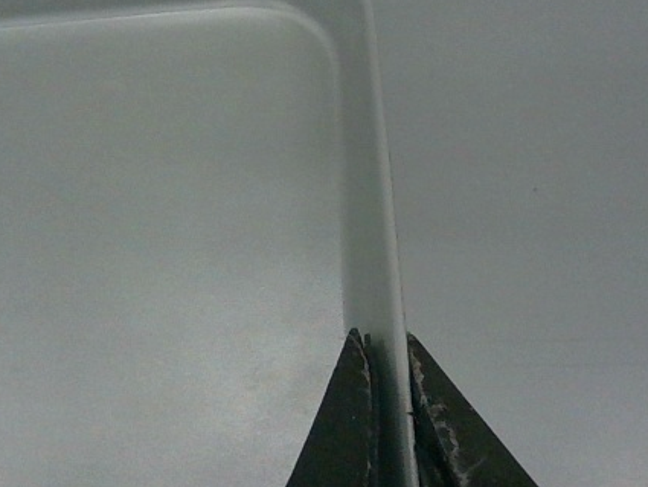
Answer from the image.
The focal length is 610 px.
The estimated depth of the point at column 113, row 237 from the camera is 5 inches.
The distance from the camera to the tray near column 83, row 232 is 5 inches.
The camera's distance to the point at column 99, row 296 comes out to 5 inches.
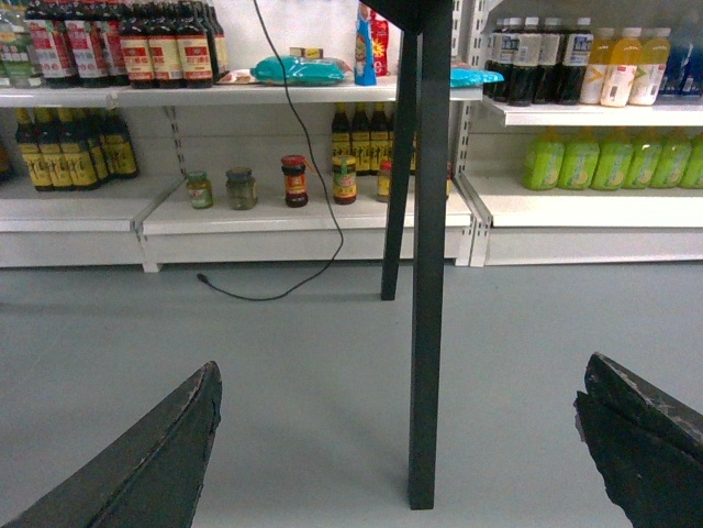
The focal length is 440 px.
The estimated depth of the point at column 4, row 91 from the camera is 42 inches.
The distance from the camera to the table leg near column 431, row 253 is 23 inches.
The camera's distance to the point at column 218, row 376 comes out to 4 inches.
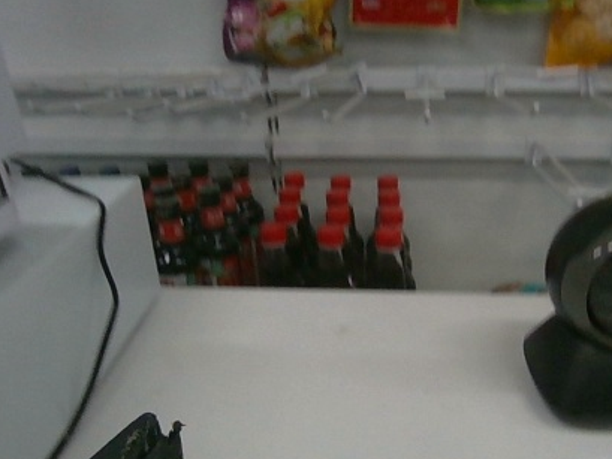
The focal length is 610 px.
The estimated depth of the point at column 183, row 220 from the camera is 35 inches.
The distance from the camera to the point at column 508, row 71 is 36 inches.
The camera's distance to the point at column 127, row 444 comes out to 3 inches.
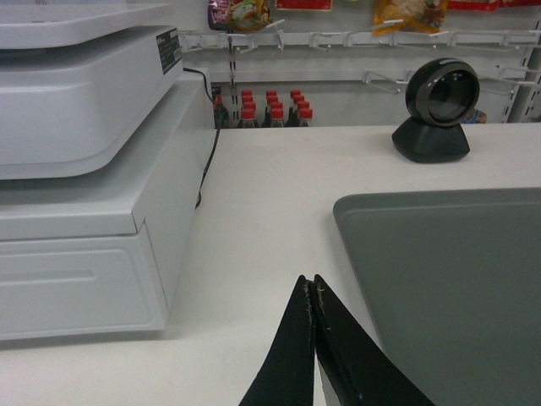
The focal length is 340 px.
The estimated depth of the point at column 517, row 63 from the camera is 42 inches.
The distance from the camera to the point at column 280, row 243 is 14 inches.
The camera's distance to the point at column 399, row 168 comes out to 19 inches.
